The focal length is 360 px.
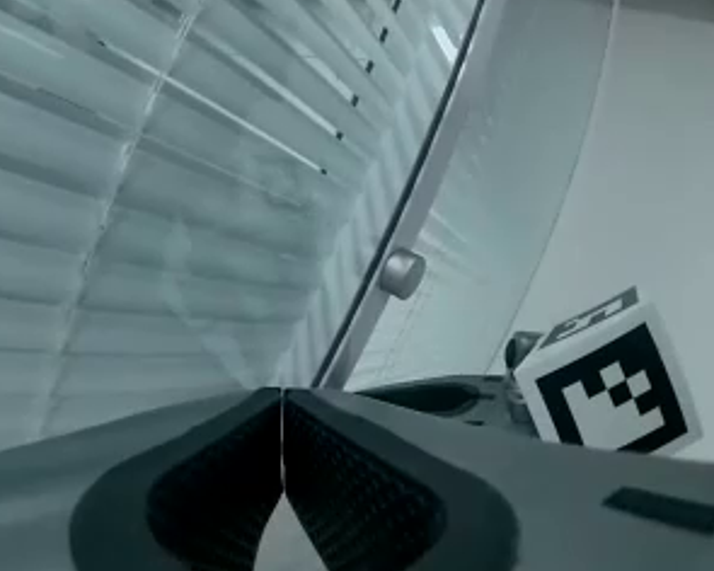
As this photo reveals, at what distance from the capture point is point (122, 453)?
65mm

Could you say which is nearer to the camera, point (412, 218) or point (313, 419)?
point (313, 419)

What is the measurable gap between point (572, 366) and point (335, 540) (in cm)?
11.4

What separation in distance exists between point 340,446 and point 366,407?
1.7 centimetres

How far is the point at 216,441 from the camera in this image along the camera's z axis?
78mm

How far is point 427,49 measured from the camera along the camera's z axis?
0.216m

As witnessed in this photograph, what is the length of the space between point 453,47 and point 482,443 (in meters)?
0.246

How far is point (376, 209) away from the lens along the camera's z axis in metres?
0.241

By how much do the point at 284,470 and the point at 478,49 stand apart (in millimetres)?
281

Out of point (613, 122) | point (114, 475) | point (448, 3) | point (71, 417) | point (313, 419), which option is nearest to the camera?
point (114, 475)

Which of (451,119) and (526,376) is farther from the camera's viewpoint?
(451,119)

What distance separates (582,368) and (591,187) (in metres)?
1.432

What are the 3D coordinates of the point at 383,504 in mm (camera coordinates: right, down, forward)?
(7, 46, 75)

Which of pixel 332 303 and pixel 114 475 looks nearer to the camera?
pixel 114 475

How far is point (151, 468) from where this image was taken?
0.062m

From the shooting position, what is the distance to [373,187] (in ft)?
0.777

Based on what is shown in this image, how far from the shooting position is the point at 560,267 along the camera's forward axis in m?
1.298

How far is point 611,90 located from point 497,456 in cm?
172.4

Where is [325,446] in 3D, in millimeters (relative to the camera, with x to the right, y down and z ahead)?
(-7, 41, 92)

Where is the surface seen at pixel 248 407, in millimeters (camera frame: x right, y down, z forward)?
(-29, 35, 98)

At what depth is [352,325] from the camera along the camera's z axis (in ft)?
0.844

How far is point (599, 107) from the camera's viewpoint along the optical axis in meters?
1.247

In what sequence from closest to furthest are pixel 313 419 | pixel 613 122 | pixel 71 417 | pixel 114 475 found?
pixel 114 475 → pixel 313 419 → pixel 71 417 → pixel 613 122
